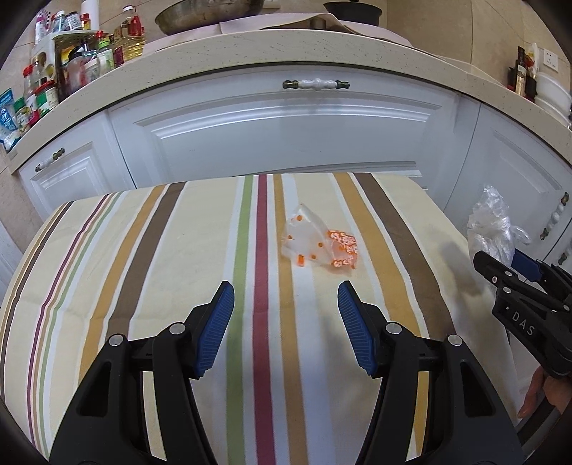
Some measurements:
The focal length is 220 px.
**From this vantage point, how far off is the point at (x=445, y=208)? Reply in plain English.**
About 0.546 metres.

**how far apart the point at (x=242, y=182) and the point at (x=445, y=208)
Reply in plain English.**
roughly 0.601 metres

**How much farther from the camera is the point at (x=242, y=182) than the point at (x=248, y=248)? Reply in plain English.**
Estimated 0.087 metres.

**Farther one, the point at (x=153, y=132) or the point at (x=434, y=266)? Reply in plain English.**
My answer is the point at (x=153, y=132).

